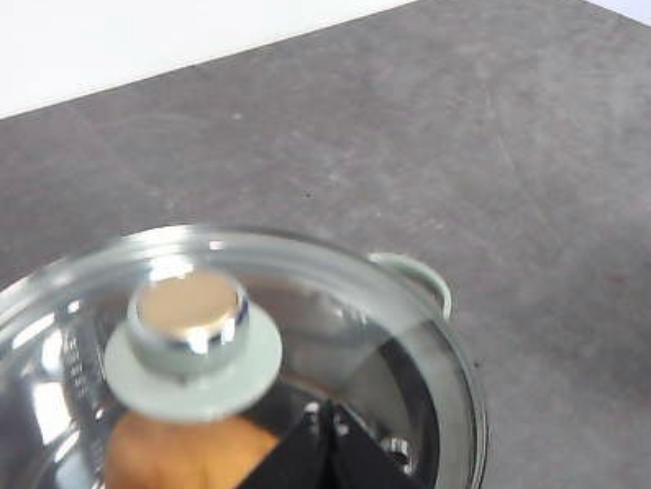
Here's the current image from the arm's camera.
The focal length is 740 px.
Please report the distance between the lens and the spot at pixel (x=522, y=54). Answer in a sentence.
The spot at pixel (x=522, y=54) is at a depth of 89.0 cm.

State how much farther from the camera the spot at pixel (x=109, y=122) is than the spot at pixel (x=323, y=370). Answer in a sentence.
Behind the spot at pixel (x=323, y=370), at a greater camera distance, sits the spot at pixel (x=109, y=122), by 37.4 cm.

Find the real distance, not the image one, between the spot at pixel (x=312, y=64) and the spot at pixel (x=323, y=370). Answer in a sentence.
Taking depth into account, the spot at pixel (x=312, y=64) and the spot at pixel (x=323, y=370) are 55.2 cm apart.

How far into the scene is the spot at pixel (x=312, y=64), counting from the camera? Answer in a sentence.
The camera sees the spot at pixel (x=312, y=64) at a depth of 86.3 cm.

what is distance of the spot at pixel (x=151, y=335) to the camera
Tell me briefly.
The spot at pixel (x=151, y=335) sits 27.0 cm from the camera.

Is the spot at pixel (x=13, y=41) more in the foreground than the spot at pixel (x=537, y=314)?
No.

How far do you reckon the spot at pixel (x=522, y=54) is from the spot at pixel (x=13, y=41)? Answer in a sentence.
As the crow flies, the spot at pixel (x=522, y=54) to the spot at pixel (x=13, y=41) is 55.5 cm.

